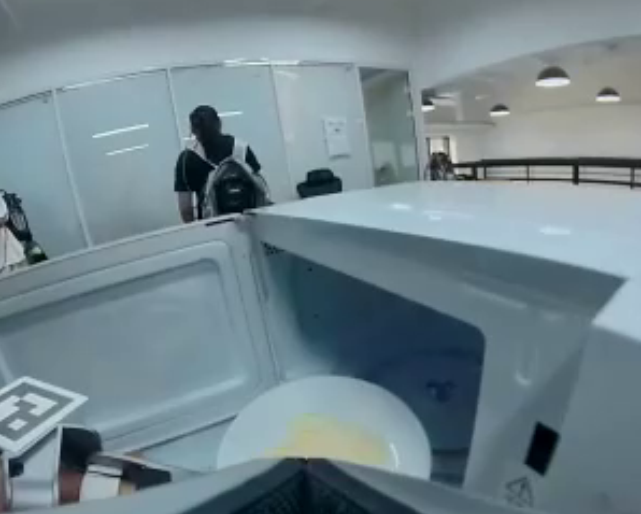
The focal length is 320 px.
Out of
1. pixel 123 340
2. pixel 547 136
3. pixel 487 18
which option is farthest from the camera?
pixel 547 136

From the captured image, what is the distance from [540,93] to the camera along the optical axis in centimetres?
364.5

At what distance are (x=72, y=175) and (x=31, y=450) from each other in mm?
3184

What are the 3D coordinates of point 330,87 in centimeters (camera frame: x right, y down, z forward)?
(11.2, -188.6, 344.7)

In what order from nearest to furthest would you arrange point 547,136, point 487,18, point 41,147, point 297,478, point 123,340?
point 297,478 → point 123,340 → point 41,147 → point 487,18 → point 547,136

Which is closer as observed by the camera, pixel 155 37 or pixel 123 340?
pixel 123 340

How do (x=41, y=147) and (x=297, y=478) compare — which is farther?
(x=41, y=147)

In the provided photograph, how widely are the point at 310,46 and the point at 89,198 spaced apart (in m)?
2.708

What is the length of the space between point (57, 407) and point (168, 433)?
24.2 cm

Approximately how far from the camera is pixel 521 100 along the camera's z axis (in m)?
3.889

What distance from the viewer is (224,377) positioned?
393 millimetres

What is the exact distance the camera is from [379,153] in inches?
157.57

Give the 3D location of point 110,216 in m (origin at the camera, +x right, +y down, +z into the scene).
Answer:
(-1.893, -0.408, 2.652)

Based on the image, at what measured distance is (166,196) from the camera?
9.392ft

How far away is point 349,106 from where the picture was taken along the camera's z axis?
3.596m

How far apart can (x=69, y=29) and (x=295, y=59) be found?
2199mm

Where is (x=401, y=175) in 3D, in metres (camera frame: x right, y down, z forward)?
(1.048, -1.076, 4.178)

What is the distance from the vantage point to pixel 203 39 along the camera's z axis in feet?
9.118

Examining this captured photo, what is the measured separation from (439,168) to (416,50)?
69.55 inches

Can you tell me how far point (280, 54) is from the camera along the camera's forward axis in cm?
313.7

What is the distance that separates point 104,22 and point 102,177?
1.462 metres

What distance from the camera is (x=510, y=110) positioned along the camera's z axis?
4050mm
